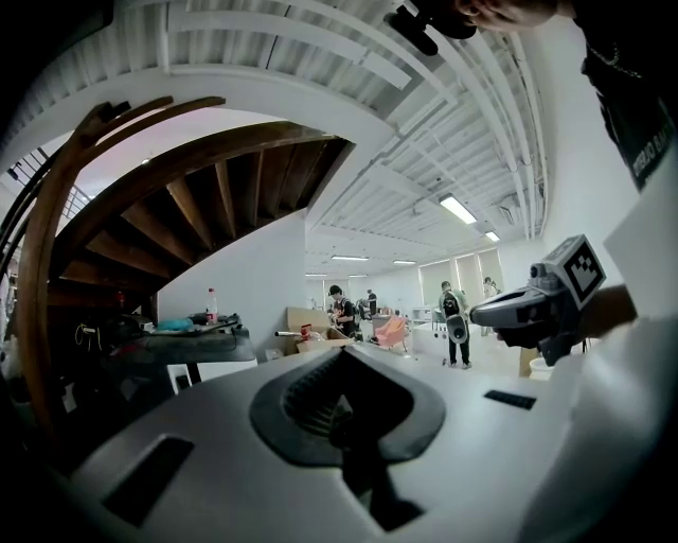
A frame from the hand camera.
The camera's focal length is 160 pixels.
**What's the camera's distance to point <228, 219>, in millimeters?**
1192

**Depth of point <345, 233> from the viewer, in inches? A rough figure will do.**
134

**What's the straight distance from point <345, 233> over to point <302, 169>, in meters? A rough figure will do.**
2.15

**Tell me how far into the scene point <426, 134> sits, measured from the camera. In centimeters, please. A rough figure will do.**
109

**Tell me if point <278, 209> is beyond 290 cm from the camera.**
no

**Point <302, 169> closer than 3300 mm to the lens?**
yes

